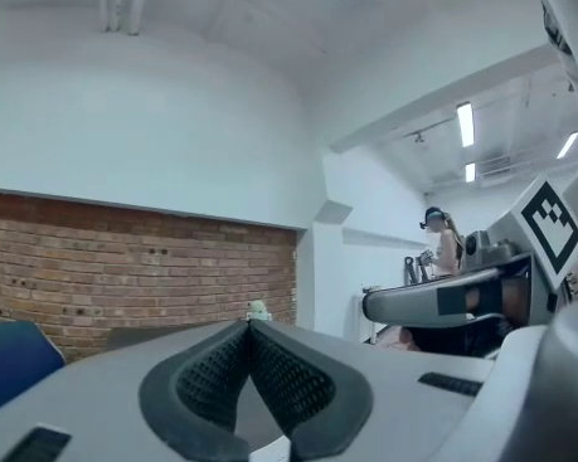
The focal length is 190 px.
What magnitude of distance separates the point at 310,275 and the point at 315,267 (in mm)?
83

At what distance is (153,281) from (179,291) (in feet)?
0.602

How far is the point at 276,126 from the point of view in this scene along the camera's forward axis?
5.472 feet

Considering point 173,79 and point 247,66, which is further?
point 247,66

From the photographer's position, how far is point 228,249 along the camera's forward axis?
1.353 m

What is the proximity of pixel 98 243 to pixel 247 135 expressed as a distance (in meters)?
1.329

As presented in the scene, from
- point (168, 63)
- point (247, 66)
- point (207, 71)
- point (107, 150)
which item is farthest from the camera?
point (247, 66)

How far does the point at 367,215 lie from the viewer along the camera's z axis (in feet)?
8.530

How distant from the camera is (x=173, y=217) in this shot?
3.610 feet

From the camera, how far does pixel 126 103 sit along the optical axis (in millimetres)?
795

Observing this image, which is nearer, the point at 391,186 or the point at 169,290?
the point at 169,290

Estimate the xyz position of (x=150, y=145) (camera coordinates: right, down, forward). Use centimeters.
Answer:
(-82.3, -53.2, 90.6)

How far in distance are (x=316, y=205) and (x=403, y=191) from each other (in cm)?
343.6

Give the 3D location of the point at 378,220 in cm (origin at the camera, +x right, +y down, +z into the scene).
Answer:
(134.6, -14.4, 285.1)

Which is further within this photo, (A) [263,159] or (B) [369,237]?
(B) [369,237]

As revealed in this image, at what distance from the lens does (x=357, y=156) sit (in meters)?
2.704

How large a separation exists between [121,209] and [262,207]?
97.9 cm

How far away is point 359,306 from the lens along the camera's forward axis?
2.389m

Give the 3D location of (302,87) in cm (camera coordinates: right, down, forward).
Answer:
(23.4, -171.0, 200.0)

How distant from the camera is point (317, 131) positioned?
1828 millimetres

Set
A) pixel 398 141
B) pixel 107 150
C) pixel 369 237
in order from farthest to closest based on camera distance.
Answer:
pixel 398 141 → pixel 369 237 → pixel 107 150

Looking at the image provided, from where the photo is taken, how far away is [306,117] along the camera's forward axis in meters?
1.952

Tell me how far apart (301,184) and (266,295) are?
103.6 centimetres
